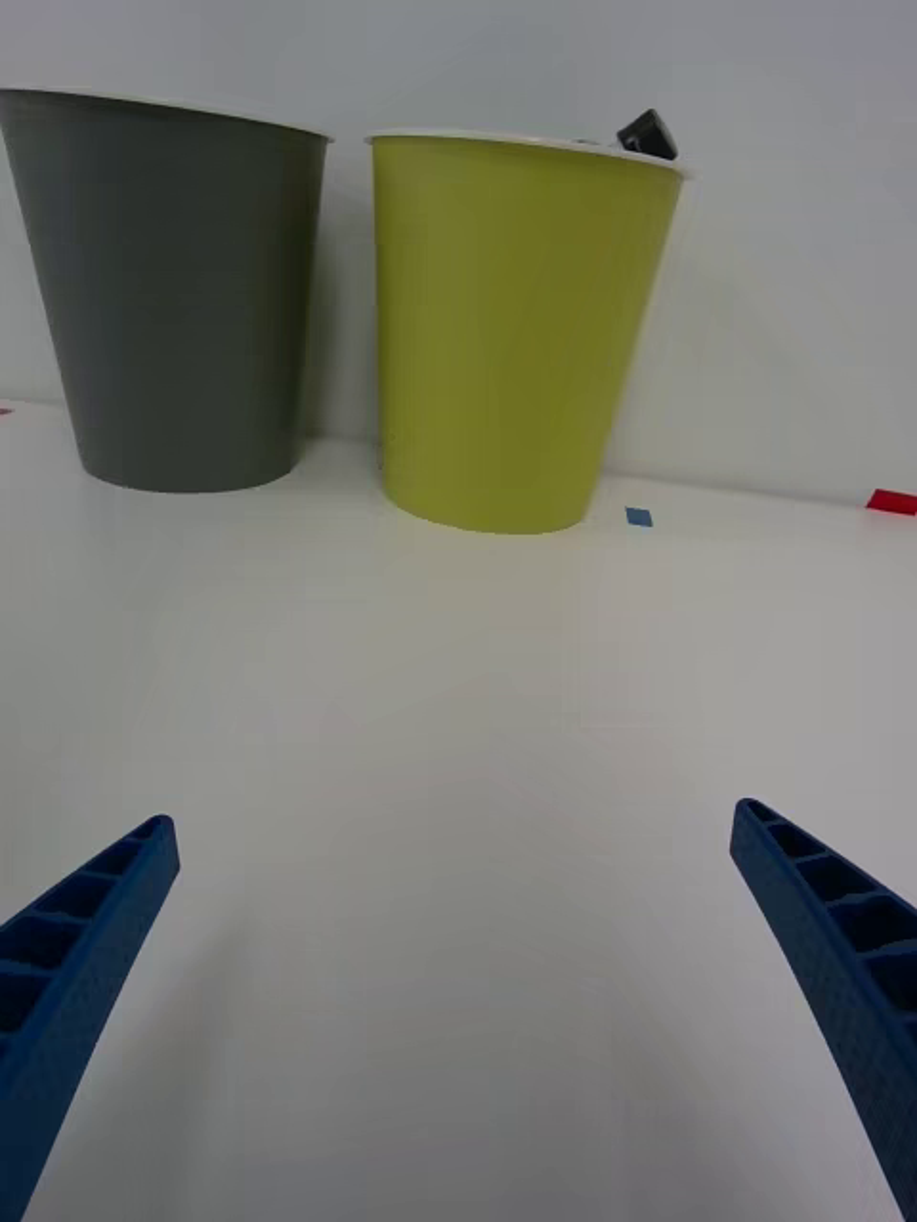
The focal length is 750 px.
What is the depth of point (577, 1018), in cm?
20.3
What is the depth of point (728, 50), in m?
0.511
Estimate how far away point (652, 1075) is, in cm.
19.1
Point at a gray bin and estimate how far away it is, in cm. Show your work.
Pixel: (176, 287)
Opposite edges: (127, 485), (164, 105)
Apparent span = √((164 - 127)² + (485 - 105)²) = 382 px
Physical span ≈ 23.1 cm
Distance = focal length × physical span / apparent span = 750 × 23.1 / 382 = 45.4 cm
